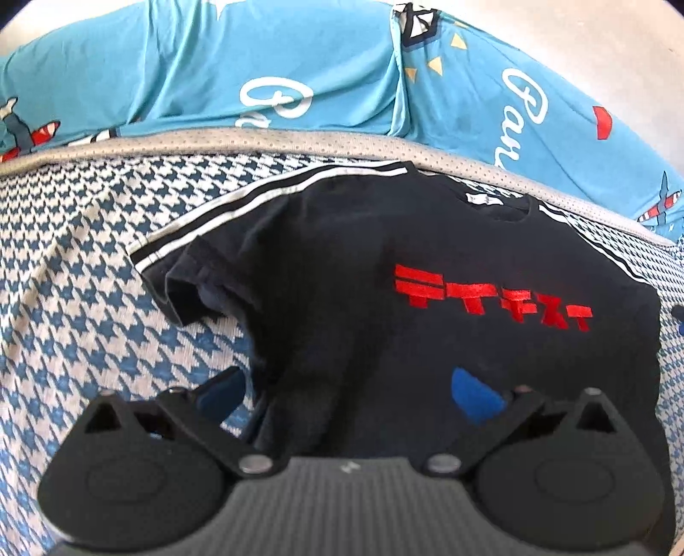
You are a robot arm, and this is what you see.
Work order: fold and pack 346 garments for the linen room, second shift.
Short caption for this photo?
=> Gripper over clothing on a patterned surface
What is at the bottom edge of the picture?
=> A black robot gripper
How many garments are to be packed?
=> 346 garments
Let me know the depth of the spot at pixel (143, 378).
=> 6.1 inches
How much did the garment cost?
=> Can't tell from the photo
How far is the bed at (77, 299) from me, looking through this camera?
=> 6.5 inches
